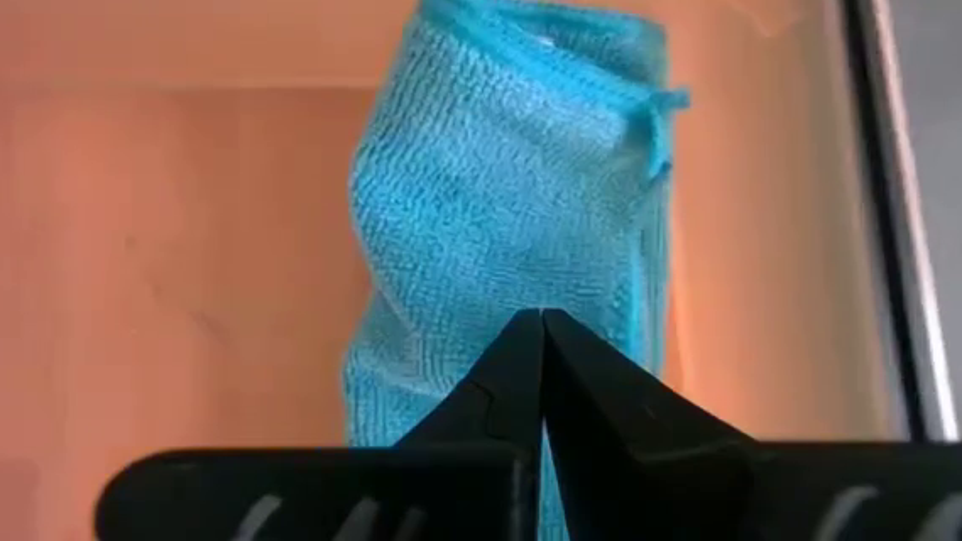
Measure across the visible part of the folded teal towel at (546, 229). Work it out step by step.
Real span ≈ 8.1 cm
Edges: (352, 210), (667, 241)
Span in pixels = √((667 - 352)² + (241 - 210)²) = 317 px
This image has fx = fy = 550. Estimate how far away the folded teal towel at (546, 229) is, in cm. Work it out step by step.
Distance = focal length · real span / span in pixels = 550 · 8.1 / 317 = 14.1 cm
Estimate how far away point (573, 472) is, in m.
0.079
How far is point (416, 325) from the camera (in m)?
0.129
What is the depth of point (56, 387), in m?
0.145
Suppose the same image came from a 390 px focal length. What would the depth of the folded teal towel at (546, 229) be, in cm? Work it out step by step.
Distance = focal length · real span / span in pixels = 390 · 8.1 / 317 = 10.0 cm
